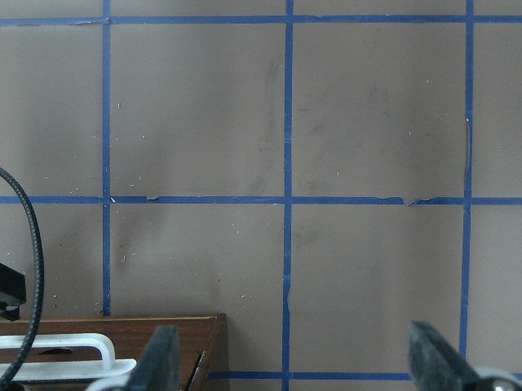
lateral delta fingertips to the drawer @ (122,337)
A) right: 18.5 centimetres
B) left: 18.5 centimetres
B
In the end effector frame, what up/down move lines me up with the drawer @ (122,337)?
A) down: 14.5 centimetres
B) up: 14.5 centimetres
A
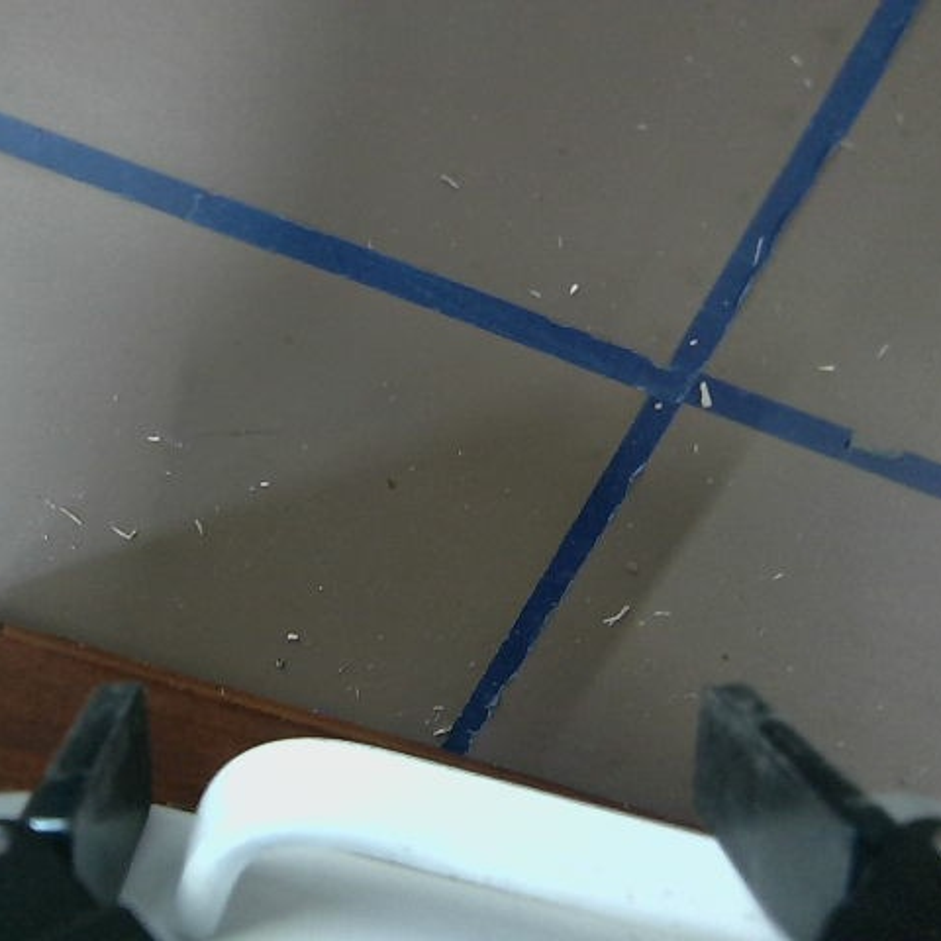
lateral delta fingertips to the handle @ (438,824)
right: 0.6 centimetres
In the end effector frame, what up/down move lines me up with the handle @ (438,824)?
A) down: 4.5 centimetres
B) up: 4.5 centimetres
A
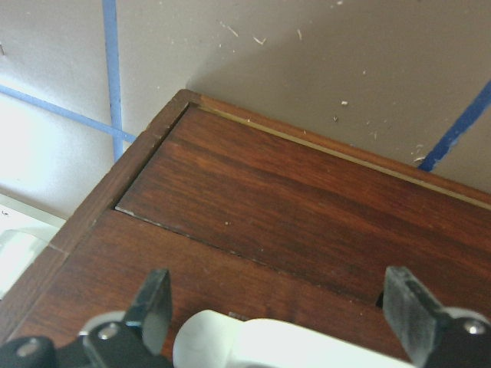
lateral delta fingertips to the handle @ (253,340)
left: 1.0 centimetres
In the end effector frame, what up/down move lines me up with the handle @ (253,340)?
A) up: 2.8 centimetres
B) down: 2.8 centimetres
B
